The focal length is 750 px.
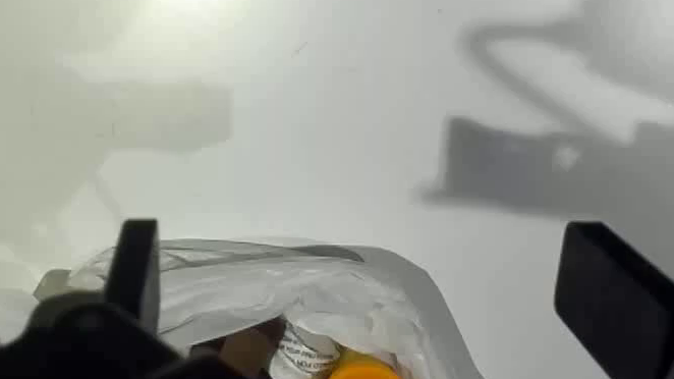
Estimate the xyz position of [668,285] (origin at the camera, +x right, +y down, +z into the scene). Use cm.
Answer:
(5.6, 1.6, 13.9)

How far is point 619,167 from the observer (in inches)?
17.81

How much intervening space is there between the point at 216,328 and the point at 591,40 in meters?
0.268

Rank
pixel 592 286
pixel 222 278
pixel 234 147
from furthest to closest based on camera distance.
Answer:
pixel 234 147, pixel 222 278, pixel 592 286

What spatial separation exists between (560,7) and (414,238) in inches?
6.14

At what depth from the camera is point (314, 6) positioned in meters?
0.435

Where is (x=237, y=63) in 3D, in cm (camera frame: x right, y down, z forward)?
(-6.0, -7.6, 44.6)

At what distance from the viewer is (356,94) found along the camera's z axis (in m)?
0.448

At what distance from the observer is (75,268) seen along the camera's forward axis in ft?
1.597

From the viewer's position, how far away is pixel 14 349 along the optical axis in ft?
0.366

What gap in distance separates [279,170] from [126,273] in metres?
0.335

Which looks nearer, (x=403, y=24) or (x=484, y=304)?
(x=403, y=24)

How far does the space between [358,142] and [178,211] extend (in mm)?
123

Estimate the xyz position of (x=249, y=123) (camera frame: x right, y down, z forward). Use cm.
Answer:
(-5.4, -4.0, 45.5)

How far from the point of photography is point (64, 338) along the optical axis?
108 mm

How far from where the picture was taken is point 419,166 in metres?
0.458

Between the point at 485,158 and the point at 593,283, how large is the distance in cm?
30.3

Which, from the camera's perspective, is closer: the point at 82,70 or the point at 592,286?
the point at 592,286

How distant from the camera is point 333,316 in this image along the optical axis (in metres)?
0.458

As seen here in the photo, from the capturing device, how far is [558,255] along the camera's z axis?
0.469m

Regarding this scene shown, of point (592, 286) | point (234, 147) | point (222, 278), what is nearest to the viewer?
point (592, 286)

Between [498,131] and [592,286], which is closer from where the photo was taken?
[592,286]

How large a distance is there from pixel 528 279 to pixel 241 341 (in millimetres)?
175
